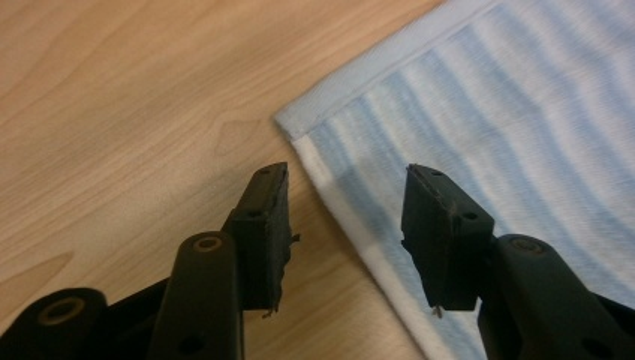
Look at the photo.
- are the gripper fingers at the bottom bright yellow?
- no, they're black
- Pixel x=125, y=147 further away than pixel x=479, y=219? Return a boolean.
- true
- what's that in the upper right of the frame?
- a striped cloth
- What is the depth value of the towel seen at x=511, y=113 (cm)? Use a full sentence.
- In this image, the depth of the towel seen at x=511, y=113 is roughly 13.3 cm.
- camera to pixel x=168, y=270 longer than camera to pixel x=459, y=267? Return a boolean.
- true
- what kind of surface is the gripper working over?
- It's a light brown surface with a wood grain look.
